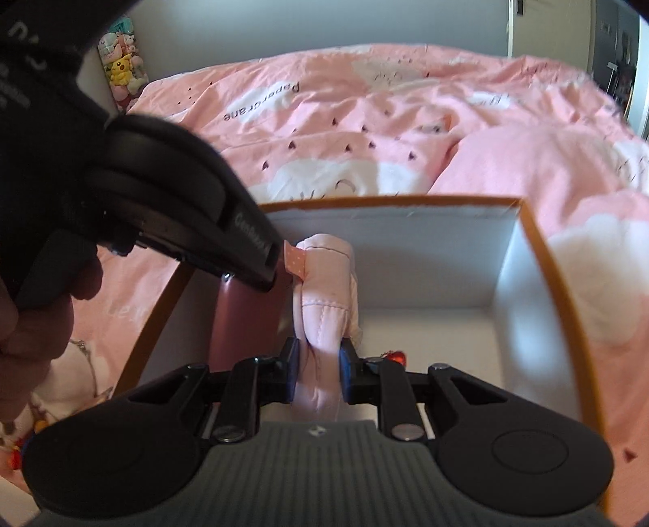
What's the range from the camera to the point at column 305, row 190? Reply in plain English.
It's about 351 mm away.
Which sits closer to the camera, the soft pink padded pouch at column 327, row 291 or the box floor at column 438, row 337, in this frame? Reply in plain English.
Closer: the soft pink padded pouch
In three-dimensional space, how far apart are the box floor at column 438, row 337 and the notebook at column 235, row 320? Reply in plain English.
About 168 mm, straight-line.
